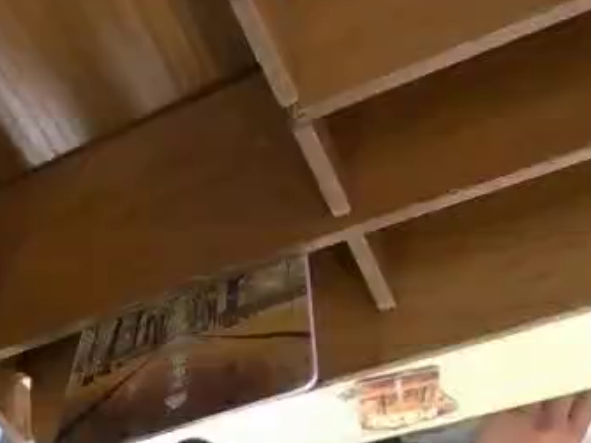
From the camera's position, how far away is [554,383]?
22.88 inches

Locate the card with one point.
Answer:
(193, 346)

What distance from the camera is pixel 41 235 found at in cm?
19.4

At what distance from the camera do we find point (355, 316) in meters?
0.172

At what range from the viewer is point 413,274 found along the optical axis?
0.174 meters

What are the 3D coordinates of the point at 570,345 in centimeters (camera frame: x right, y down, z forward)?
(17.8, 8.3, 52.8)

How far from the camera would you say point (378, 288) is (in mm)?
166

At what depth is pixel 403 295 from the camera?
171mm

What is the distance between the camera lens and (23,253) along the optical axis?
19.2 centimetres

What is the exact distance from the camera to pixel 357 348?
0.552 ft
